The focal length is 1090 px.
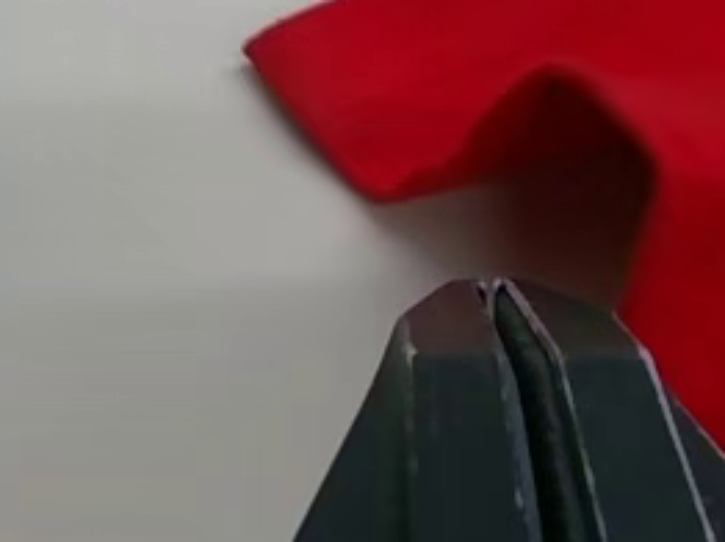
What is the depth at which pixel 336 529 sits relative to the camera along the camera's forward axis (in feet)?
0.210

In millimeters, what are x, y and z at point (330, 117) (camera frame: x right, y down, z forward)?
(-4, -22, 153)

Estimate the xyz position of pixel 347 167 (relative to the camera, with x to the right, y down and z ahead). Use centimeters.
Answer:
(-0.2, -1.4, 14.8)

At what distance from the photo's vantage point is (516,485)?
63 mm

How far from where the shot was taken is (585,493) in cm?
6.3

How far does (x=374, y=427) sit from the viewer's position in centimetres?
7.0

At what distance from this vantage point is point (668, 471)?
0.065 meters

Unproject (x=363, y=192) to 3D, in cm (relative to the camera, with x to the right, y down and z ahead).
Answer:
(0.0, -1.1, 14.5)

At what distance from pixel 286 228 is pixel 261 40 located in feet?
0.117

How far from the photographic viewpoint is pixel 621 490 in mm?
63

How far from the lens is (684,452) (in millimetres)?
66

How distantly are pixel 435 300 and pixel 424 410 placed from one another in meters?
0.017

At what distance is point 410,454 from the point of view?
65 mm

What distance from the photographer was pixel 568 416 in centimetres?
6.8

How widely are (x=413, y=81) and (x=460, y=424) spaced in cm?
9.4
